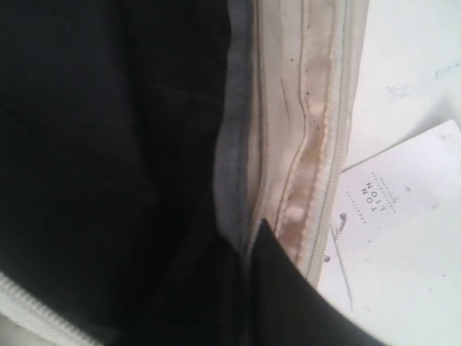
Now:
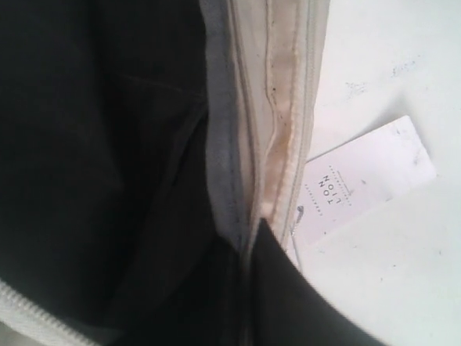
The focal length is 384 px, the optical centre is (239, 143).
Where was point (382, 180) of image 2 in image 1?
[427, 186]
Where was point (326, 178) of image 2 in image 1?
[369, 185]
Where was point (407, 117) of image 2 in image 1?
[452, 121]
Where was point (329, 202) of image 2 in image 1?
[373, 210]
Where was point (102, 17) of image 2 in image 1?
[143, 30]
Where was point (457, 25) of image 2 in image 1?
out of view
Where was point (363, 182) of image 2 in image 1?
[408, 188]
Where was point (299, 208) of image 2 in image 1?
[341, 216]
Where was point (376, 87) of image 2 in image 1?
[418, 90]
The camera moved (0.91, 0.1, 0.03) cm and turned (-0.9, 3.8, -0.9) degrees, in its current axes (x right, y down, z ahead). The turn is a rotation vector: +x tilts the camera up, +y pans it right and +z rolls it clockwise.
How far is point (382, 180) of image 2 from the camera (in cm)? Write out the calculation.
Same point in image 1: (427, 186)
Lens distortion: small
Without the rotation = (427, 186) rotated by (0.9, -3.8, 0.9) degrees = (395, 181)
Parallax in x = 395 - 382 = 13 px
Pixels from centre = 395 - 239 = 156 px
Depth = (focal length · move right - pixels from centre · move ahead) / parallax = (384 · 0.91 - 156 · 0.03) / 13 = (349.44 - 4.68) / 13 = 344.76 / 13 = 26.5 cm
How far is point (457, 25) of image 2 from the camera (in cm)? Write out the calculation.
Same point in image 1: out of view, so can't triangulate
Depth by eye ≈ 30.6 cm
